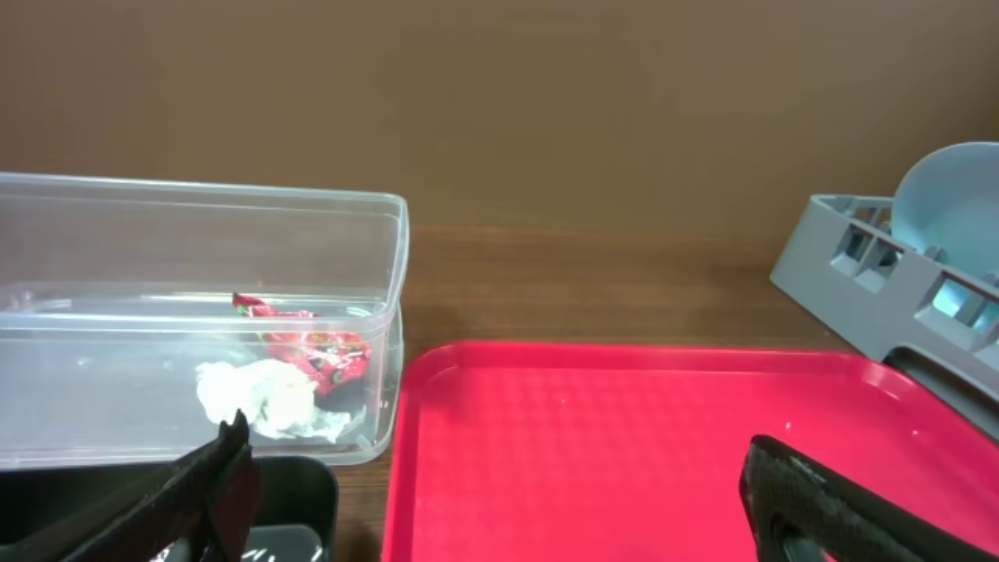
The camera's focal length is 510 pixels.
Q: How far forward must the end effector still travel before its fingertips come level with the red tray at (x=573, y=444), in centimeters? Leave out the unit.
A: 17.6
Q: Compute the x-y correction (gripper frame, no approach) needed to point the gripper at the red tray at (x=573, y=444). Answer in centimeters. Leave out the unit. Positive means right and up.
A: +4.7, -16.5
